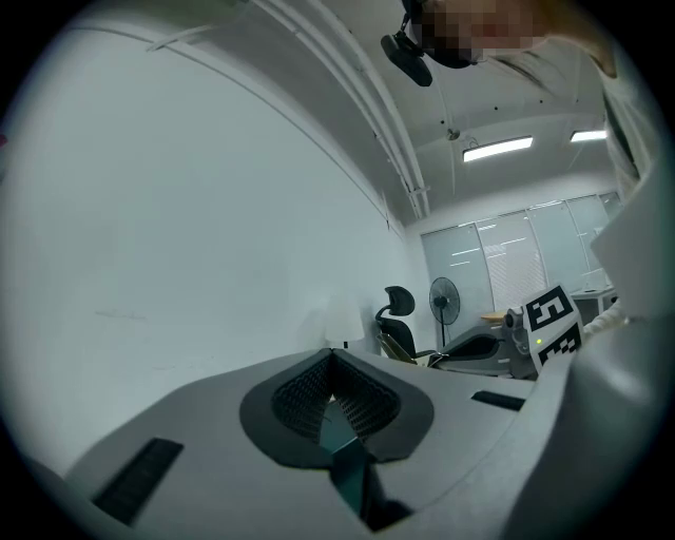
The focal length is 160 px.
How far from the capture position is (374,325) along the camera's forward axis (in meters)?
1.120

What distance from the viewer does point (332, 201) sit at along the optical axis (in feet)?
3.186

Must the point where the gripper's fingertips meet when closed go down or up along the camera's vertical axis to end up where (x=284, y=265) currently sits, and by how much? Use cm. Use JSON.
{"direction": "up", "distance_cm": 7.3}

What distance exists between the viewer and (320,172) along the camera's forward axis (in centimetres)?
91.9

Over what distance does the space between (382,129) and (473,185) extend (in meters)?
2.613

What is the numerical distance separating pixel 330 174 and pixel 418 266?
2.516 metres

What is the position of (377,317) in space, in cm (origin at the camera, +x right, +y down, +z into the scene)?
(25.1, 29.9, 96.0)

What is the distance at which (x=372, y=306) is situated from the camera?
114.8 centimetres

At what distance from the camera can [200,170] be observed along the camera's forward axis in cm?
35.9

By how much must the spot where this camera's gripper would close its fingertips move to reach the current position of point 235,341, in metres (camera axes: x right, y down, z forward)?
(-0.291, 0.145, 0.272)

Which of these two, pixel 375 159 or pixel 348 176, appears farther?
pixel 375 159

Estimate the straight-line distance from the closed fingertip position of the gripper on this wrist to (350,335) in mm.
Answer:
489

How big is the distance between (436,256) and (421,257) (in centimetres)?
28.5

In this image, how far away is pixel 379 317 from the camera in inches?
37.30

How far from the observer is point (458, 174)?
258.6cm

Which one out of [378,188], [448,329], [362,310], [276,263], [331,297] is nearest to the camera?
[276,263]

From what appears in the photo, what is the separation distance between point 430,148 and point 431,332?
3316mm

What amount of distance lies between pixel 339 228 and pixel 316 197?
0.759 feet

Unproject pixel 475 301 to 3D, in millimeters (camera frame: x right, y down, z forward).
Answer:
(2412, 537, 2251)

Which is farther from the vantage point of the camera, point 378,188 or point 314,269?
point 378,188

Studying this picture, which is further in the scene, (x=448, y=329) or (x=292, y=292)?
(x=448, y=329)

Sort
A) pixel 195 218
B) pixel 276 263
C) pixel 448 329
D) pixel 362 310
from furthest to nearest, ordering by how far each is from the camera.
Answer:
pixel 448 329 > pixel 362 310 > pixel 276 263 > pixel 195 218

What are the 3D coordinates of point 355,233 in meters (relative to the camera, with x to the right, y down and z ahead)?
(0.140, -0.272, 1.153)

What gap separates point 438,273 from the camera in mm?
2684

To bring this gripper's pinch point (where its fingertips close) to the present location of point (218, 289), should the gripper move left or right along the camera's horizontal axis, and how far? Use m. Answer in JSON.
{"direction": "left", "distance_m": 0.330}

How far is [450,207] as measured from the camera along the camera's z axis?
2.685m

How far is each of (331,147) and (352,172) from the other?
323mm
